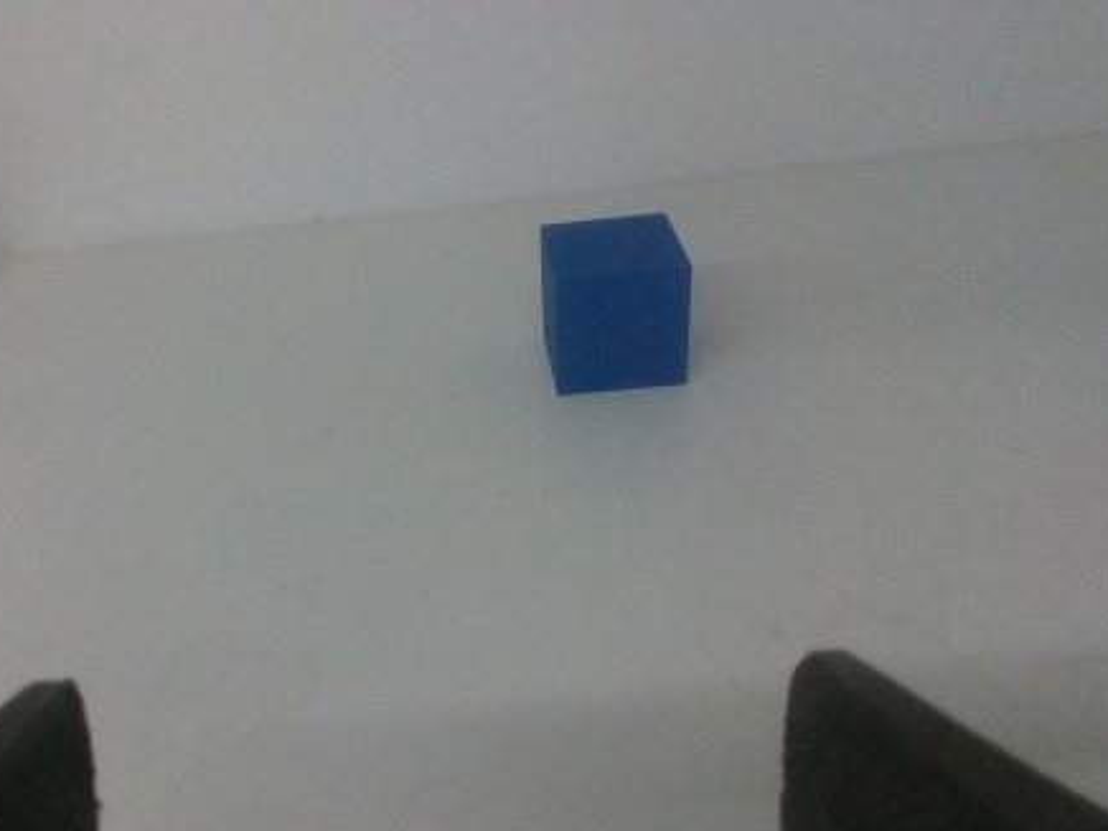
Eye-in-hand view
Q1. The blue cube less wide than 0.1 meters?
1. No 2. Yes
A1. 2.

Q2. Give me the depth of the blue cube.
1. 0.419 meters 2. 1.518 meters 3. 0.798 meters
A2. 1.

